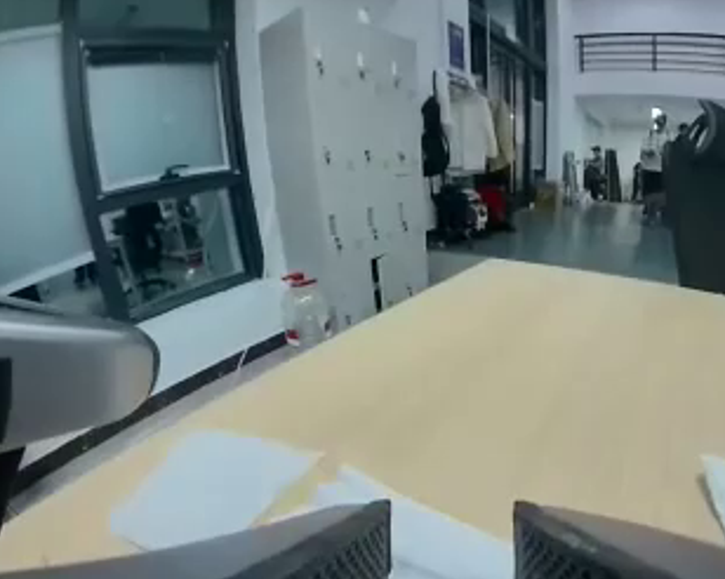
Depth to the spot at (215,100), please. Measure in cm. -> Roughly 206.2 cm.
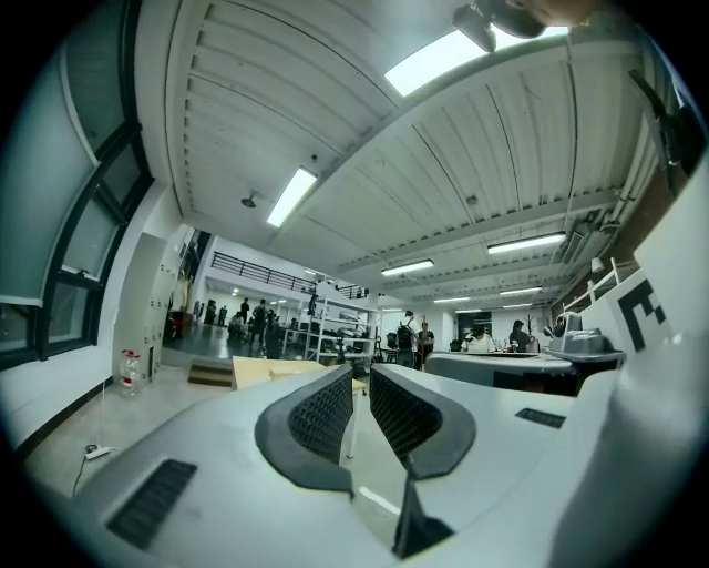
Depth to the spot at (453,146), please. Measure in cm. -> Roughly 117.4 cm.
